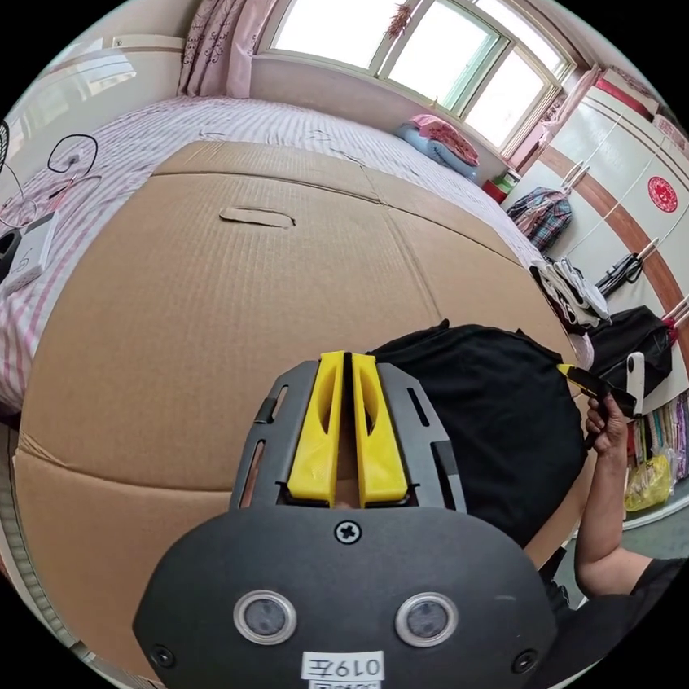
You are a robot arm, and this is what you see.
- Looking at this photo, what's the depth of the surface at (533, 412), in centimetres?
- The depth is 34.1 centimetres.
- For this image, is the camera closer to the surface at (545, 365) or not, when compared with the surface at (430, 354)?
- No
- Is the surface at (457, 289) or is the surface at (350, 262) the farther one from the camera?
- The surface at (457, 289) is more distant.
- Next, the distance between the surface at (533, 412) and the surface at (350, 262). Use centimetres.
- Best guess: 44.3 centimetres.
- From the camera, how far is the surface at (415, 328), in centimetres?
- It's about 34.3 centimetres away.
